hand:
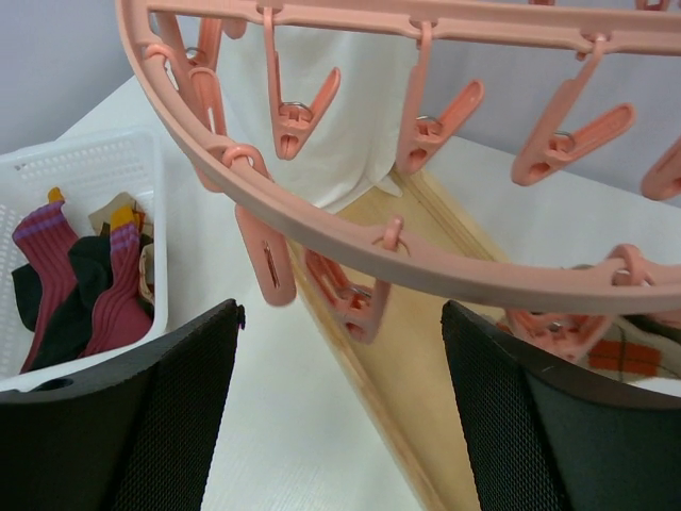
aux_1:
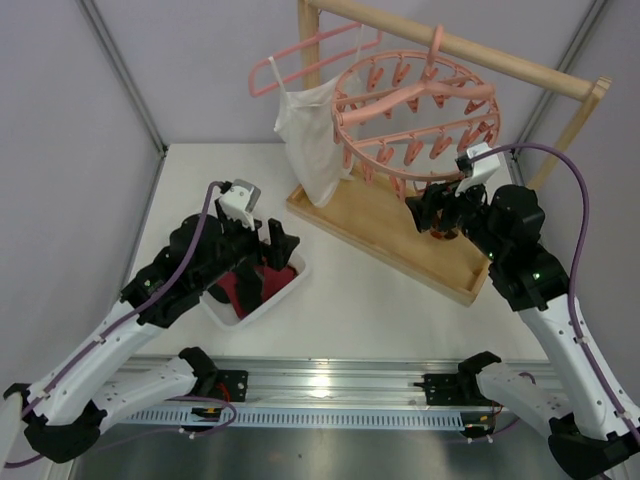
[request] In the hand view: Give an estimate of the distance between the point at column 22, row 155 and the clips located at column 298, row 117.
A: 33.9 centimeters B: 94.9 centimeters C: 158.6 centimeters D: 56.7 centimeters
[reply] D: 56.7 centimeters
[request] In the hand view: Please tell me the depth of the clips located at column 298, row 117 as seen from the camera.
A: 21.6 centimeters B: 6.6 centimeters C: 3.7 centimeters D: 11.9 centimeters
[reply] A: 21.6 centimeters
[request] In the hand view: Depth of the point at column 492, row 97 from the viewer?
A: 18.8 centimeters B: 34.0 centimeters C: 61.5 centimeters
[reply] C: 61.5 centimeters
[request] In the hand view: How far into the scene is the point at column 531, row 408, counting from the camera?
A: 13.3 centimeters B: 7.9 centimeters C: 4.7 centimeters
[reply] B: 7.9 centimeters
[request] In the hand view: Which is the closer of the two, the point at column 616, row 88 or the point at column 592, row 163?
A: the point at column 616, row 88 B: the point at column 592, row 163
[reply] A: the point at column 616, row 88
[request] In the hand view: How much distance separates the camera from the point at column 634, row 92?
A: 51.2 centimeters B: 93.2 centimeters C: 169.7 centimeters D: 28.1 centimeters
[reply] A: 51.2 centimeters
